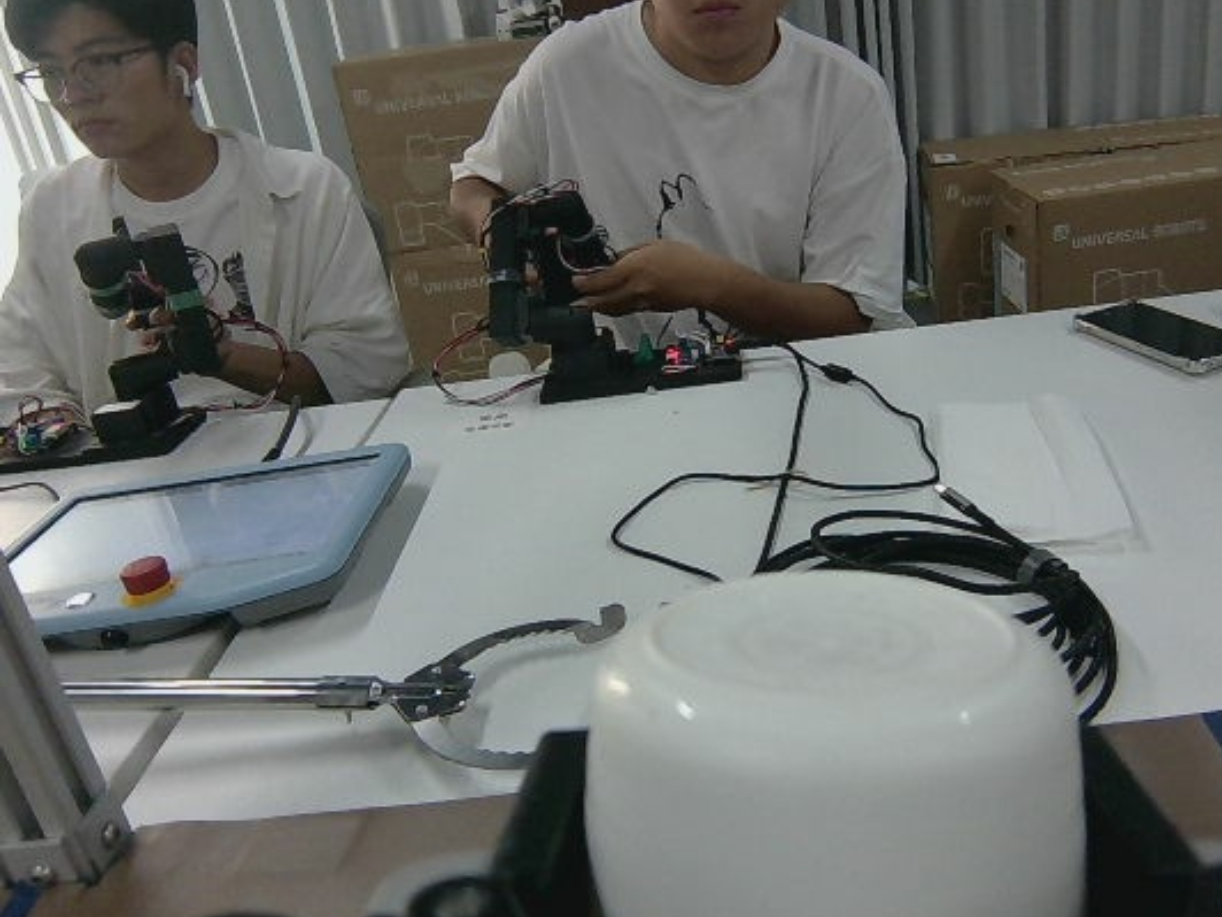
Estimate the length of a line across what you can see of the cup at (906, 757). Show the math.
Real size ≈ 5.9 cm
Endpoints: (589, 757), (1078, 757)
Size in pixels = 1078 − 589 = 489 px
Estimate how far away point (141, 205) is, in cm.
130.5
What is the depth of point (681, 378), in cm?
102.6
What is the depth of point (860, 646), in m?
0.133
